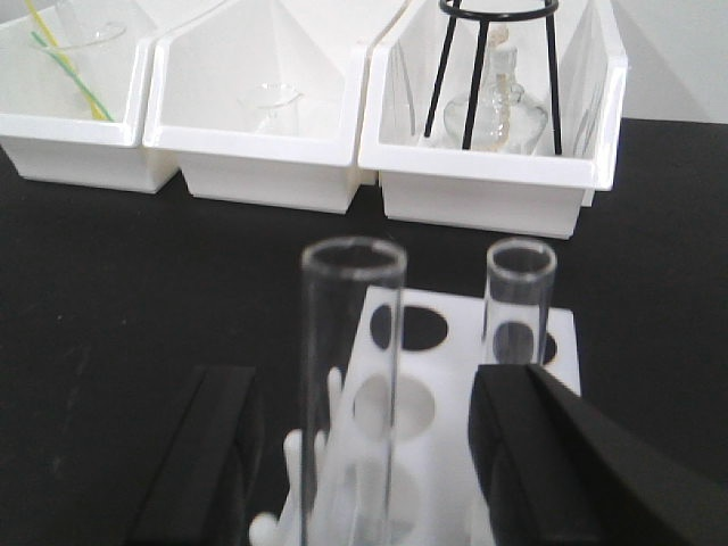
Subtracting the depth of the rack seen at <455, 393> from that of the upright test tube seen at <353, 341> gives -2 inches.
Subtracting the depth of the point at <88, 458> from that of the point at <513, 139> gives 6 inches.
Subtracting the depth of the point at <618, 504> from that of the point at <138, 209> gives 14 inches.
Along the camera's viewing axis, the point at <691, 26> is 19 inches out.
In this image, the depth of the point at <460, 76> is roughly 18 inches.
